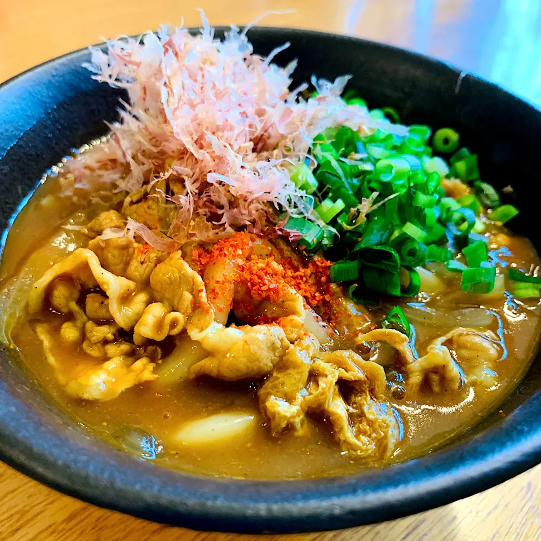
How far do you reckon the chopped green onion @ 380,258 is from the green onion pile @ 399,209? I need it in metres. 0.021 metres.
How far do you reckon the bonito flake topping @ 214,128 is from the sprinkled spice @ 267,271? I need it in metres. 0.051 metres.
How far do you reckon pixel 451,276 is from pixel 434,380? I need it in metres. 0.046 metres.
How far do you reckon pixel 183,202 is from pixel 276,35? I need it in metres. 0.112 metres.
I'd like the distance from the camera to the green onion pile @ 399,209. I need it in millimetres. 249 millimetres.
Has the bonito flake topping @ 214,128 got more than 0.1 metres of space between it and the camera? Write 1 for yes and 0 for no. 1
